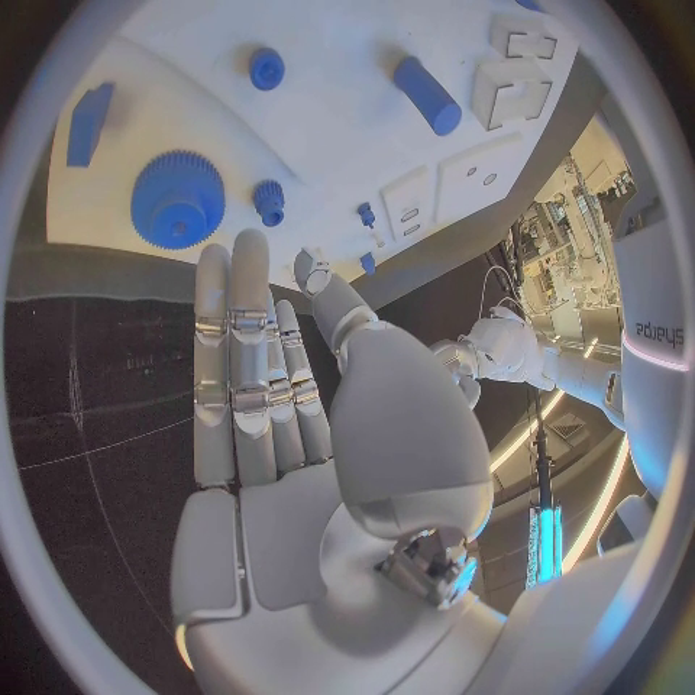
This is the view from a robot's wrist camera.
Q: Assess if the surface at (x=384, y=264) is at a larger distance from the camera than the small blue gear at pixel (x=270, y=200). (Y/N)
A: Y
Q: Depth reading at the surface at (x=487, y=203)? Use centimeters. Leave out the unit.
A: 23.9
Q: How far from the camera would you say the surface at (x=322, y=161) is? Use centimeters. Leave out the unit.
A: 11.0
